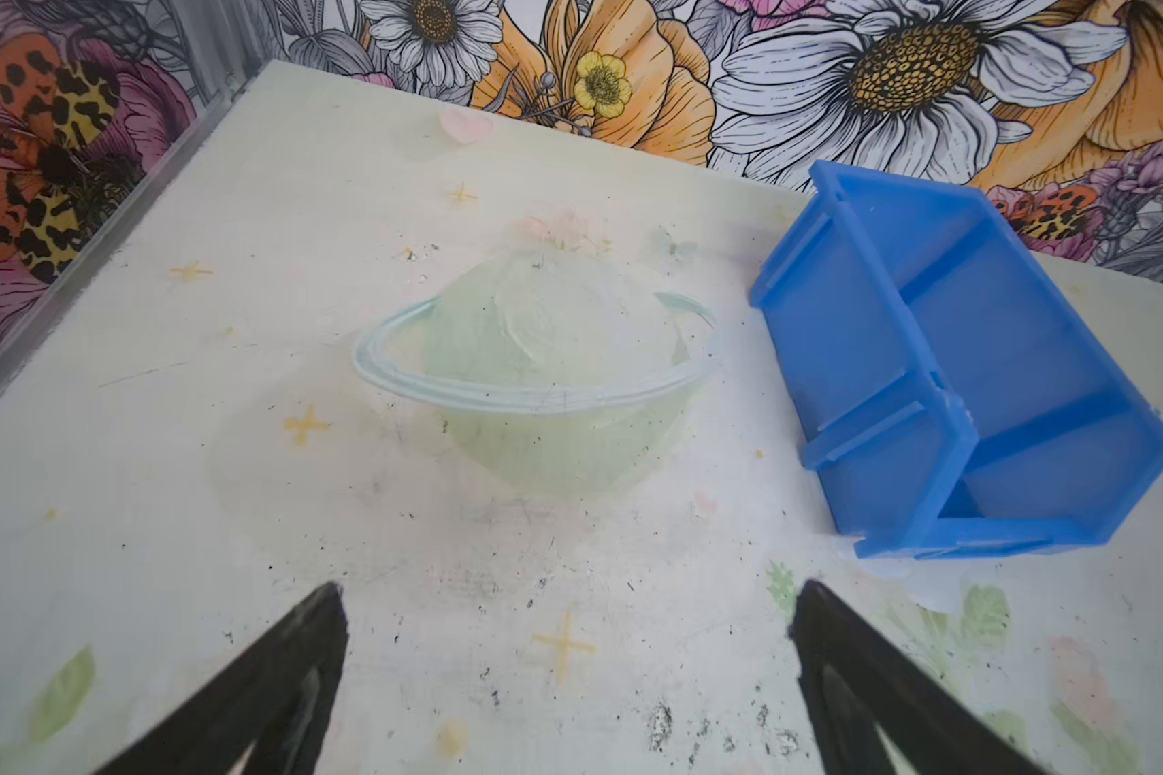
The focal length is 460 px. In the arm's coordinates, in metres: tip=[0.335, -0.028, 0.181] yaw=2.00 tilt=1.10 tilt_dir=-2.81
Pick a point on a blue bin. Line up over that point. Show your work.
Blue bin: at (990, 444)
Going straight down, the gripper lands at: (500, 668)
Offset right in the picture ~ 0.344 m
Offset up in the picture ~ 0.130 m
Picture right, in the arm's axes = (cos(yaw), sin(yaw)) = (cos(2.00), sin(2.00)) = (-0.416, 0.909)
Picture up, in the arm's axes = (-sin(yaw), cos(yaw)) = (-0.909, -0.416)
Move = offset right * picture right + offset up * picture up = 0.344 * (-0.416, 0.909) + 0.130 * (-0.909, -0.416) = (-0.261, 0.259) m
Target = tip + move = (0.335, -0.028) + (-0.261, 0.259) = (0.074, 0.231) m
Length of the move = sqrt((-0.261)**2 + 0.259**2) = 0.368 m
Lined up already (within 0.02 m)? 0.368 >= 0.02, so no
